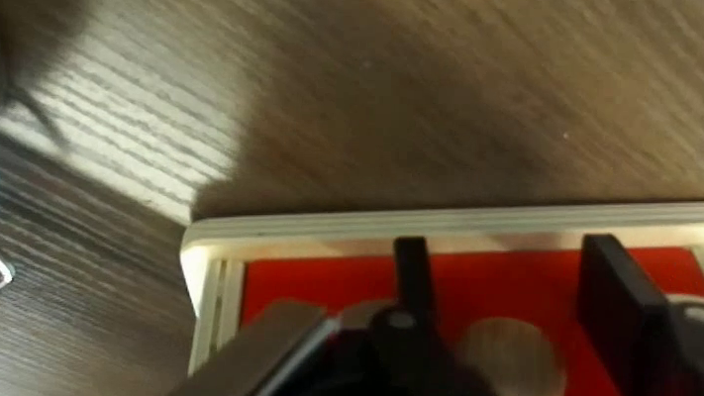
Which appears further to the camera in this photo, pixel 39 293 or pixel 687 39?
pixel 39 293

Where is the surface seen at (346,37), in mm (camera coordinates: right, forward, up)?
(-1, 159, 35)

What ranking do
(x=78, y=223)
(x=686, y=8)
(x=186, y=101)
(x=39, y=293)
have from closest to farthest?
(x=686, y=8), (x=186, y=101), (x=78, y=223), (x=39, y=293)

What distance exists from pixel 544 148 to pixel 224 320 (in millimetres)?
89

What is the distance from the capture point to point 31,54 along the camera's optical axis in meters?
0.166

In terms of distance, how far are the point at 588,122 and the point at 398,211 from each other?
0.054 meters

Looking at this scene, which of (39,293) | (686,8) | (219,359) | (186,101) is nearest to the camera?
(219,359)

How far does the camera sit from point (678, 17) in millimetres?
153

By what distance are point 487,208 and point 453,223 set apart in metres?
0.011

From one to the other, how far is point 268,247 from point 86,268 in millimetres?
62

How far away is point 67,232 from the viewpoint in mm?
204

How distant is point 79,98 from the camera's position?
173 millimetres

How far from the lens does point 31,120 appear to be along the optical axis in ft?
0.585

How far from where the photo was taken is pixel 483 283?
0.589 feet

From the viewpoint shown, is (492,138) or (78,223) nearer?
(492,138)

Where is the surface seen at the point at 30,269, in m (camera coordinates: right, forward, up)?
(-0.093, 0.216, -0.021)

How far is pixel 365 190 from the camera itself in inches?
7.48

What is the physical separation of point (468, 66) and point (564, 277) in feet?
0.195

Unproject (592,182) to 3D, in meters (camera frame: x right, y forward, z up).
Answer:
(0.062, 0.185, 0.004)

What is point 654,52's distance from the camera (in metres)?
0.158

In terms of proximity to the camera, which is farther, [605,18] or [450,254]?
[450,254]

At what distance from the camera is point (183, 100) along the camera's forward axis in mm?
173

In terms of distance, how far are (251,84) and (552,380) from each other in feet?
0.311
